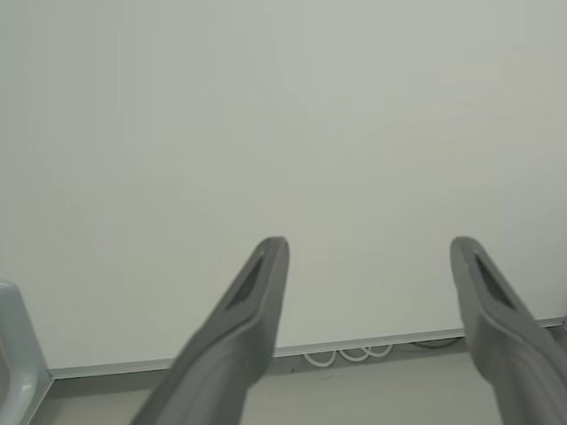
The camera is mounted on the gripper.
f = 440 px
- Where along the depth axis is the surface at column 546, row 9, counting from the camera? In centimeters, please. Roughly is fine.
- 53 cm
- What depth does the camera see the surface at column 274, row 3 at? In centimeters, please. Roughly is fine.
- 53 cm
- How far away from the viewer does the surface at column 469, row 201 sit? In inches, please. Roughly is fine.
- 26 in
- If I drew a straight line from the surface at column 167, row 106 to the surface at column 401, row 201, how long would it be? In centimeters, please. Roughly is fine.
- 34 cm
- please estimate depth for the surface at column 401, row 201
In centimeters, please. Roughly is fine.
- 64 cm
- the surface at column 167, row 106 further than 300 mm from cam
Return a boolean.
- true
